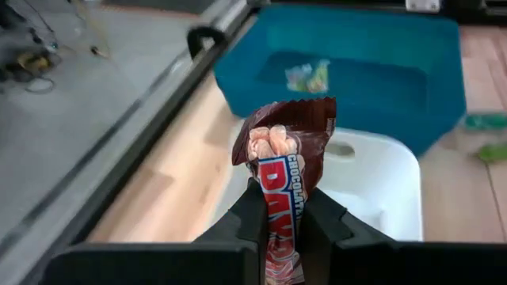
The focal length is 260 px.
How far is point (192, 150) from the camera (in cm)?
31.0
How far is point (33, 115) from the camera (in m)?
1.823
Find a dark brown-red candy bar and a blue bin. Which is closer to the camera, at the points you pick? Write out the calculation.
Dark brown-red candy bar: at (289, 138), depth ≈ 8.2 cm
Blue bin: at (356, 71), depth ≈ 37.0 cm
Depths: 8.2 < 37.0
Closer: dark brown-red candy bar
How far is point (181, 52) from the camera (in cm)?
214.5
